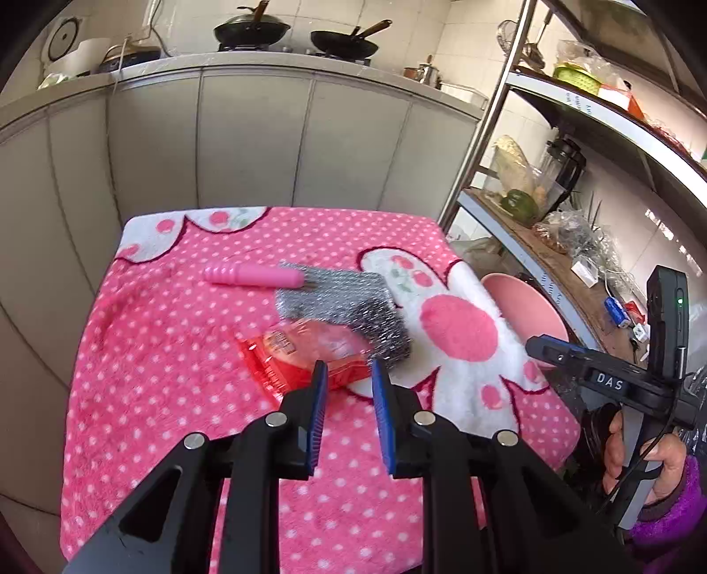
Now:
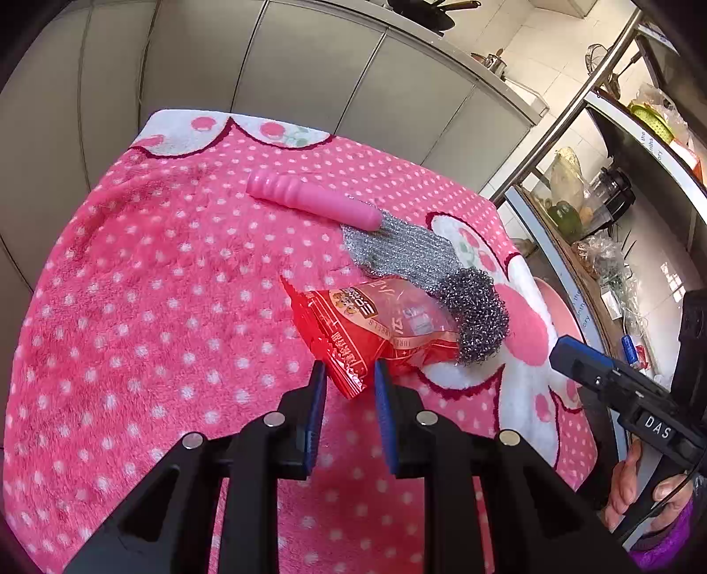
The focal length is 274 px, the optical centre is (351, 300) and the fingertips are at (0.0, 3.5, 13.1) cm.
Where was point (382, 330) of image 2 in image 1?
[300, 360]
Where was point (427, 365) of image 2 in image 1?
[353, 382]
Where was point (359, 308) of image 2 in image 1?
[282, 348]
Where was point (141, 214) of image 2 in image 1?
[136, 311]
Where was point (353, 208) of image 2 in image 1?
[279, 274]
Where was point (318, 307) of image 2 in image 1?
[255, 352]
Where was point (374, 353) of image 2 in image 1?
[296, 378]
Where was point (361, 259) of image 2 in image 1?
[287, 313]
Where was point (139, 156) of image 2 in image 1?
[124, 265]
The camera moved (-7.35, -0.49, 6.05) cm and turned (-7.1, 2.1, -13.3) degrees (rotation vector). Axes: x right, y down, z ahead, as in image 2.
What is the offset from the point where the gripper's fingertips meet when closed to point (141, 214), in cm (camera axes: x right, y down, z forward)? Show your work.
Same point in image 1: (136, 311)
Lens distortion: too large to triangulate
Depth ≈ 14.4 cm
Right of the camera ≈ -14.9 cm
Down from the camera ≈ -6.1 cm
From the fingertips = (right, down, depth) - fingertips = (-14.9, -6.1, 14.4) - (0.0, 3.5, 13.1) = (-14.9, -9.6, 1.3) cm
Between the fingers? no
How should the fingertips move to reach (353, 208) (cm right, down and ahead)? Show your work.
Same point in image 1: (279, 274)
Lens distortion: small
Without the rotation = (279, 274) rotated by (7.1, -2.1, 13.3) degrees = (279, 221)
Parallax in x = 279 - 353 = -74 px
Pixels from centre = 279 - 351 = -72 px
Depth = (focal length × move right - pixels from centre × move ahead) / parallax = (274 × (-7.35) - (-72) × 6.05) / (-74) = (-2013.9 - (-435.6)) / (-74) = -1578.3 / (-74) = 21.3 cm
Right of the camera ≈ 0.1 cm
Down from the camera ≈ -7.4 cm
From the fingertips = (right, down, depth) - fingertips = (0.1, -7.4, 21.3) - (0.0, 3.5, 13.1) = (0.1, -10.9, 8.2) cm
Between the fingers? no
